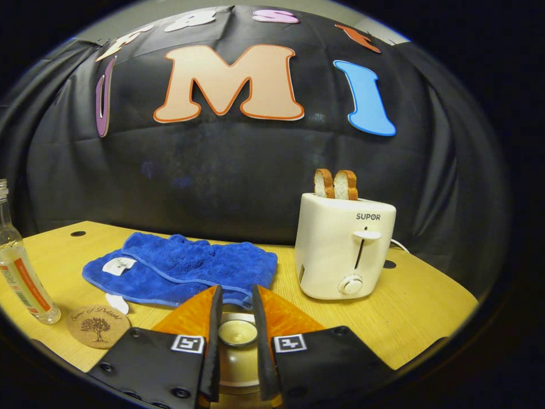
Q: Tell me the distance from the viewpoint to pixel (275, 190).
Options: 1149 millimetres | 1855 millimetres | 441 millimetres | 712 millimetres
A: 441 millimetres
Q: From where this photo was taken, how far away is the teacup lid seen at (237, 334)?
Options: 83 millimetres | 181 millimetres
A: 83 millimetres
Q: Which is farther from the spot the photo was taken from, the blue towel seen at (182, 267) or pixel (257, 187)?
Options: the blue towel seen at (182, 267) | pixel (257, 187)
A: pixel (257, 187)
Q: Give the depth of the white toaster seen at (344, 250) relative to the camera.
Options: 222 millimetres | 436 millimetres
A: 222 millimetres
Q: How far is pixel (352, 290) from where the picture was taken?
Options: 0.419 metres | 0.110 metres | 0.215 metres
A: 0.215 metres
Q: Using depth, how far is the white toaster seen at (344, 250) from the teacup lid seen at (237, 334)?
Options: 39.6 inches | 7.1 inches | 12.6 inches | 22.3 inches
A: 7.1 inches
